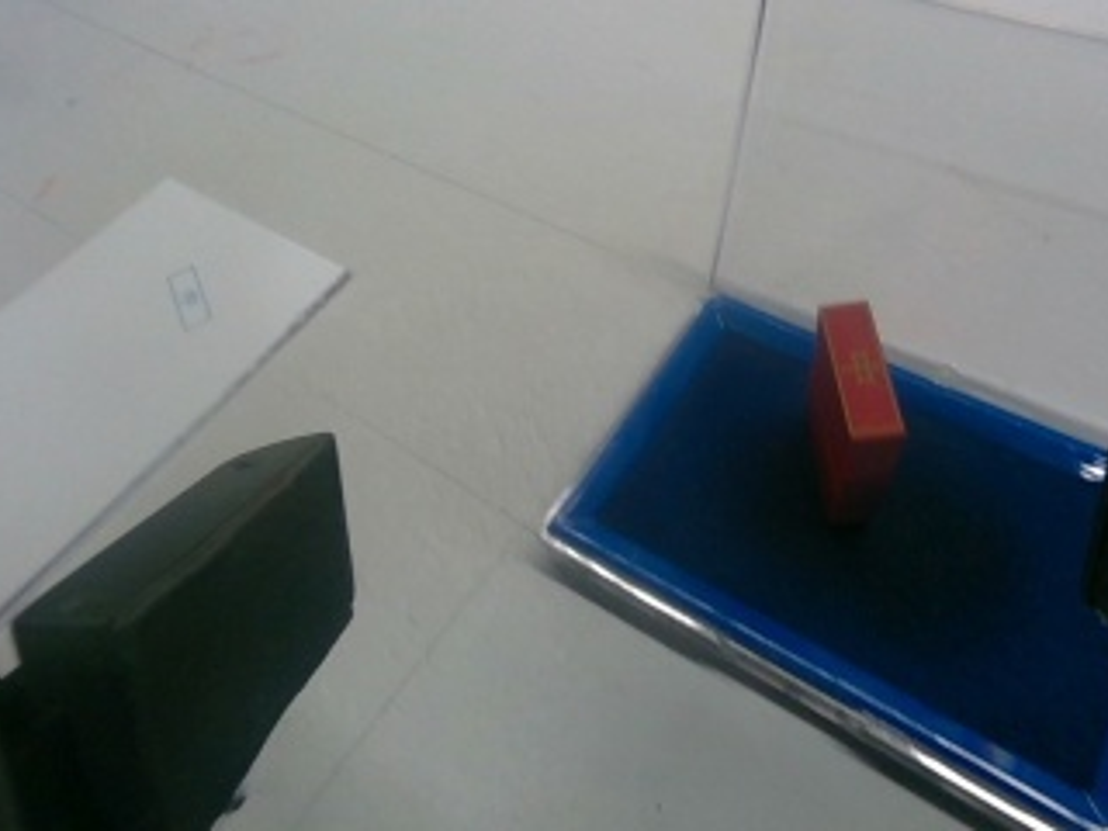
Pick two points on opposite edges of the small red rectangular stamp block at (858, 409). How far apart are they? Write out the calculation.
True size ≈ 4.9 cm
Edge pixels: (858, 302), (858, 521)
Size in the image = 521 - 302 = 219 px
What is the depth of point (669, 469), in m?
0.19
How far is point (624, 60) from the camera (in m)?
0.30
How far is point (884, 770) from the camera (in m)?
0.16
